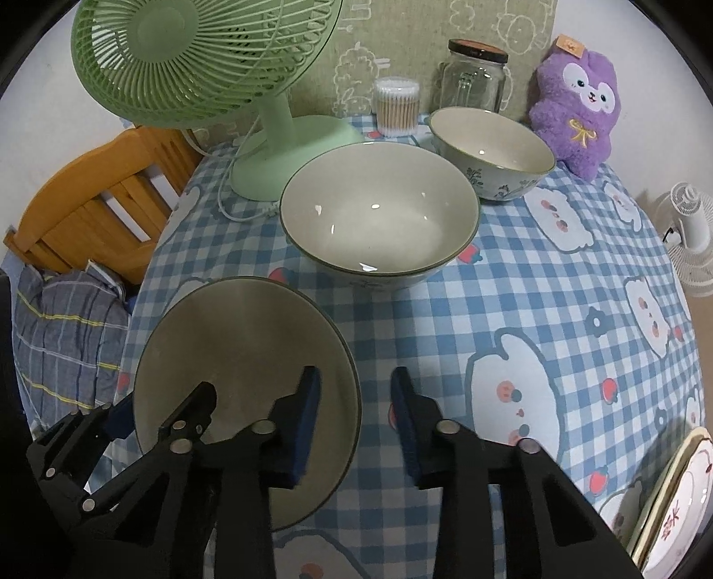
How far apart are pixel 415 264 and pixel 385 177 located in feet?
0.24

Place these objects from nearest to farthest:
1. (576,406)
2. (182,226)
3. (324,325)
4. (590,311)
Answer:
(324,325) → (576,406) → (590,311) → (182,226)

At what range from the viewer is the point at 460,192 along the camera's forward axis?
16.3 centimetres

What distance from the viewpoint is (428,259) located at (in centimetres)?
18.5

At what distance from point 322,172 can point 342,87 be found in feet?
0.77

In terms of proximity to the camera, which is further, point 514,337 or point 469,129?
point 469,129

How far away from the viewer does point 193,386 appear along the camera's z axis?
142mm

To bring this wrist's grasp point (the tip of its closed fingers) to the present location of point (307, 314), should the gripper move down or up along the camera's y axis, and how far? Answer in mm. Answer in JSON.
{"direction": "up", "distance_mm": 32}

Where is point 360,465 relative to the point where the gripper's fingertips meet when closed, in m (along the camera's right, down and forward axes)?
(0.003, 0.065, 0.024)

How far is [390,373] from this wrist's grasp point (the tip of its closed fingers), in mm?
55

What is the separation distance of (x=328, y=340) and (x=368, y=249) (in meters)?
0.10

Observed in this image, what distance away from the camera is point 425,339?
0.614ft

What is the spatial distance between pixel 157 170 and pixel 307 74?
0.31 metres

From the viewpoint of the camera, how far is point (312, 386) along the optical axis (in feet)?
0.33

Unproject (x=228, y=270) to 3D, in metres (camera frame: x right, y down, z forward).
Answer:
(-0.112, -0.031, 0.226)

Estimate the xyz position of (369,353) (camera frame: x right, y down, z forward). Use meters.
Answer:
(0.011, 0.033, 0.186)

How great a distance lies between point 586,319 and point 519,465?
20.6cm

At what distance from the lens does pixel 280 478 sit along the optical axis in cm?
6.1

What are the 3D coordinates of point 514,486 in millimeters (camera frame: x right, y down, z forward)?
(42, 47, 51)

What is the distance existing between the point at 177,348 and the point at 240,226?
0.512 ft

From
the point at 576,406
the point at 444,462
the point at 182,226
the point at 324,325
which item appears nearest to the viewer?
the point at 444,462

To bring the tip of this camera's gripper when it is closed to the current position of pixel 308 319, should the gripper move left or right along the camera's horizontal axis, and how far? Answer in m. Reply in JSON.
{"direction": "left", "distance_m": 0.023}

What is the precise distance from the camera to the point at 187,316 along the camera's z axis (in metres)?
0.14

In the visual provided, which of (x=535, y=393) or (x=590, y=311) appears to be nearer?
(x=535, y=393)

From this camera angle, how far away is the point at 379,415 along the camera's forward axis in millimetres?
167

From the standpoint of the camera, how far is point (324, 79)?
279mm

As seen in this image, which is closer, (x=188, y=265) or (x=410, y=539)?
(x=410, y=539)
